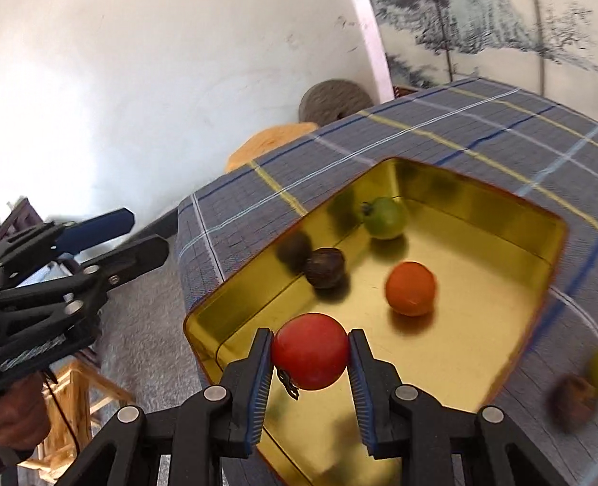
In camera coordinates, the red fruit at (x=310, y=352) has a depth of ten centimetres.
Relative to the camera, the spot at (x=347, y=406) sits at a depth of sixteen centimetres.
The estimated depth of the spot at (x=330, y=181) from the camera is thirty-four centimetres.
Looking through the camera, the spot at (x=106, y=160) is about one hundred thirty-two centimetres away.
